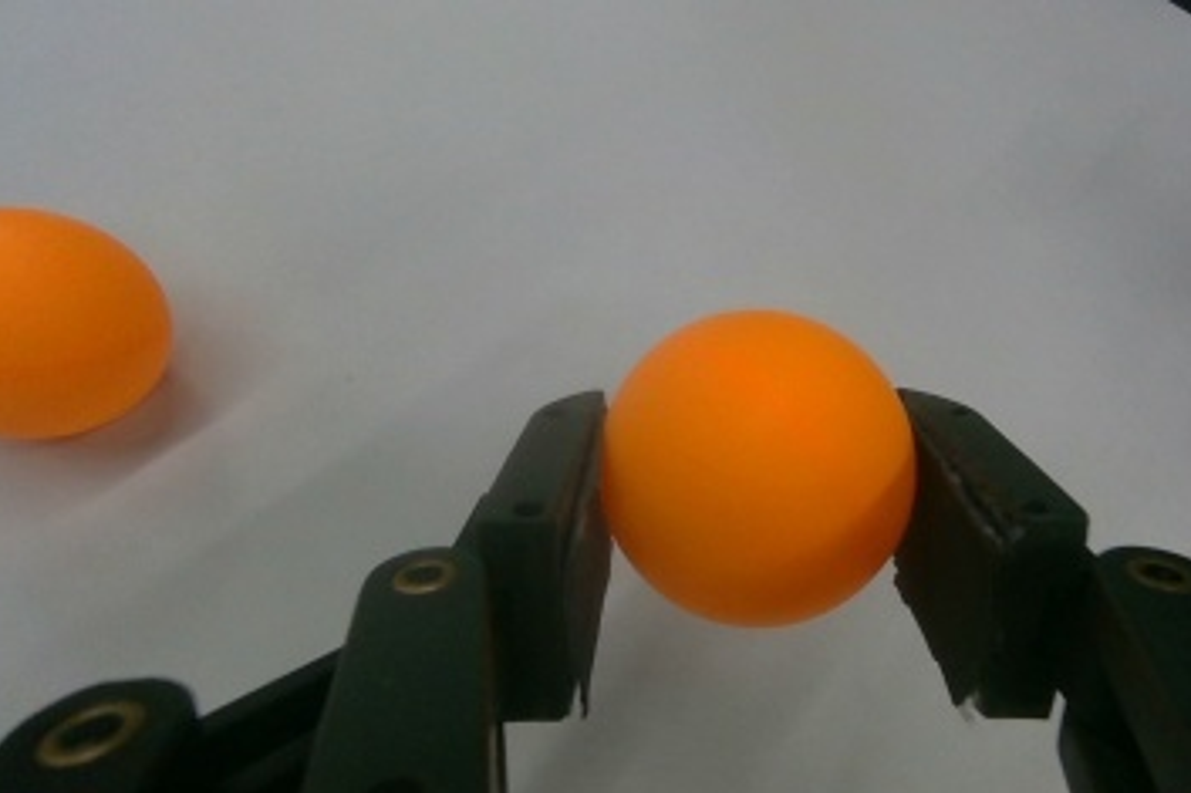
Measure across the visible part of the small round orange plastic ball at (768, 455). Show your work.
Actual size ≈ 3.6 cm
Edge pixels: (646, 578), (865, 359)
Size in pixels = √((865 − 646)² + (578 − 359)²) = 310 px
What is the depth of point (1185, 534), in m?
0.193
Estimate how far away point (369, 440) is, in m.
0.153
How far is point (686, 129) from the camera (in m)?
0.229
